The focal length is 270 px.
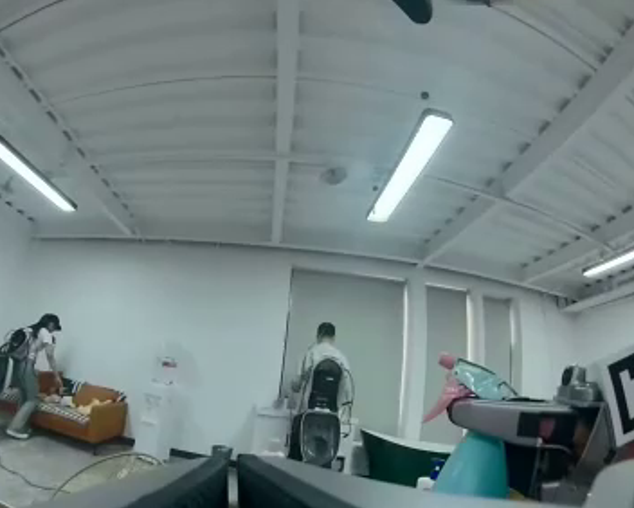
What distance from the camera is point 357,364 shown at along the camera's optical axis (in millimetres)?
3148

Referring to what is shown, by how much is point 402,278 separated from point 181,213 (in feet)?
9.430

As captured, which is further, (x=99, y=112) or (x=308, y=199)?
(x=308, y=199)

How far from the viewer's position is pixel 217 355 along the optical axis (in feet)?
8.977

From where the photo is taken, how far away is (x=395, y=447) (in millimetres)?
2224

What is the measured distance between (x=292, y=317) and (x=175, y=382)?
1576 mm

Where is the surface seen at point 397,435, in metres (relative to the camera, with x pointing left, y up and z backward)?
(-1.097, -2.079, -2.917)

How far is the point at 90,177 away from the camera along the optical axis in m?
2.054

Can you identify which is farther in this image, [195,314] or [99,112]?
[195,314]

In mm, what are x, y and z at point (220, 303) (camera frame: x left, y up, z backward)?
(1105, -562, -2997)

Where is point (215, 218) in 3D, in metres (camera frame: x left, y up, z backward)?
(1.172, 0.452, -3.108)

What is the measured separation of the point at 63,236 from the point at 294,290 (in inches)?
131.37

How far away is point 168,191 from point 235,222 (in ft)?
2.854

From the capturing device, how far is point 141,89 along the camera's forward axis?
1519mm

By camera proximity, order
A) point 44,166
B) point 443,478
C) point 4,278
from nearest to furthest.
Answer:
point 443,478
point 44,166
point 4,278

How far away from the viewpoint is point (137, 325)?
266.3 centimetres

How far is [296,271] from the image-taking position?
3.440 metres

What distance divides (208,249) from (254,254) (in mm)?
600

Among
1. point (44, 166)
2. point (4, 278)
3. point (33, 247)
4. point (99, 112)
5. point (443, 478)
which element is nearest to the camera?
point (443, 478)

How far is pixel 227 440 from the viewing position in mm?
2365

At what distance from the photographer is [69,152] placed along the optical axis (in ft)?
5.674

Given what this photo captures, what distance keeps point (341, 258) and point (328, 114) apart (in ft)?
6.472

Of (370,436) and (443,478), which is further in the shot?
(370,436)
